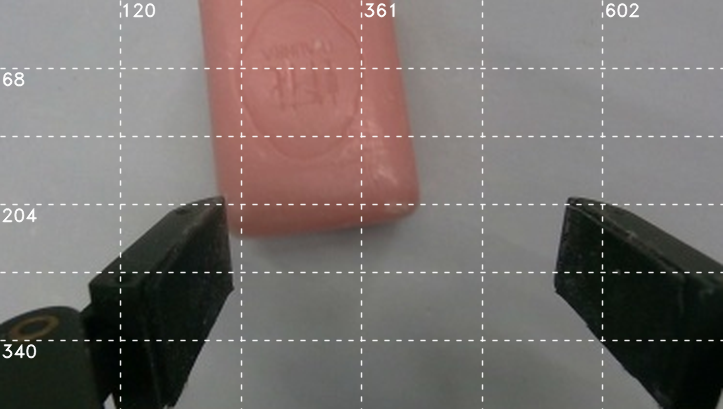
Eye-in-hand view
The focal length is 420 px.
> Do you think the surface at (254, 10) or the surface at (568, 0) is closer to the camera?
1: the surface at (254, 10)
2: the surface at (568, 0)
1
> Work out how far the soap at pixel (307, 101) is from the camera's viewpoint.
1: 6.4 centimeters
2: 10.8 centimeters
2
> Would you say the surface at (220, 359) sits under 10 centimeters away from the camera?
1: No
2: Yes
1
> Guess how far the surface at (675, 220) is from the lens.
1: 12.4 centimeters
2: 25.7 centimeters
1
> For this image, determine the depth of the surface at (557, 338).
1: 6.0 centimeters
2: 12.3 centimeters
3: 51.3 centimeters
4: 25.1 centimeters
2
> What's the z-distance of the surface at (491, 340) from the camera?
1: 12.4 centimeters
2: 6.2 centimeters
1
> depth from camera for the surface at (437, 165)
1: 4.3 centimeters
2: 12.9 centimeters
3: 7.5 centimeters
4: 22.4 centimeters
2
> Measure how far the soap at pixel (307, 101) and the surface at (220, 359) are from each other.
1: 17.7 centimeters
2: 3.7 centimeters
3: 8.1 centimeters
3
